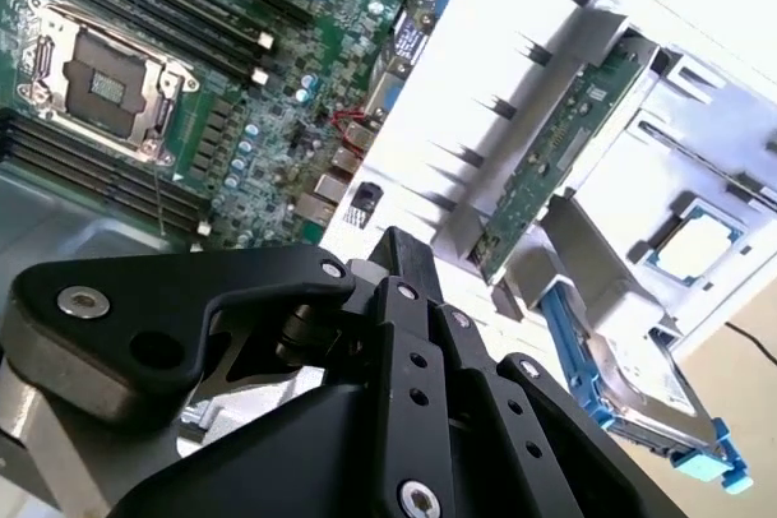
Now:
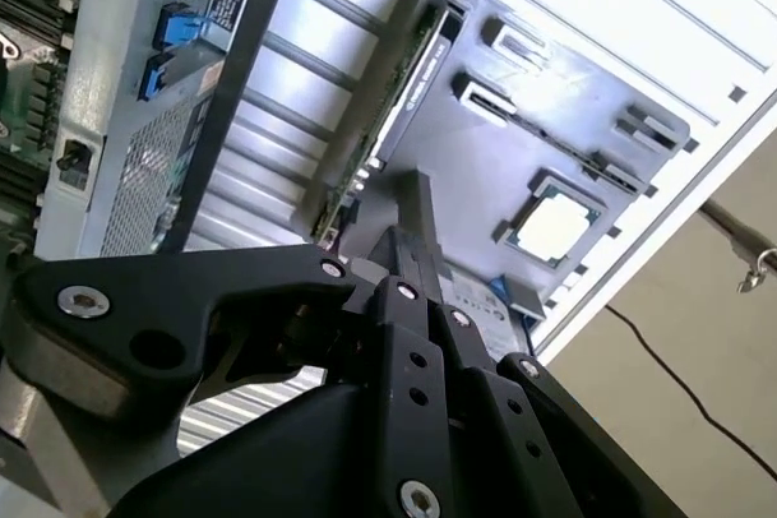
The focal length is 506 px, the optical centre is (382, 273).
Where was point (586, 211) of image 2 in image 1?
[728, 231]
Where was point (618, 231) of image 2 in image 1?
[749, 249]
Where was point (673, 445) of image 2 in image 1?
hidden
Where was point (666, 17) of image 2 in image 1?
out of view
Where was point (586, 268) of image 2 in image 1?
[712, 285]
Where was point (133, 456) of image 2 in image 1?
on the gripper
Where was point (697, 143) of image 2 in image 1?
out of view
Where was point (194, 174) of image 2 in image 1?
hidden
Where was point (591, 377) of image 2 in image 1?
hidden
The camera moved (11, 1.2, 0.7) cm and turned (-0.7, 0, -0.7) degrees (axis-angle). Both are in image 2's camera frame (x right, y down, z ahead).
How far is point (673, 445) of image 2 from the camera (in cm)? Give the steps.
Same point in image 1: hidden, so can't triangulate
Depth ~ 178.5 cm
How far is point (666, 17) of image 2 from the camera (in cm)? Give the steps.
Same point in image 1: out of view, so can't triangulate
Depth ~ 31.1 cm
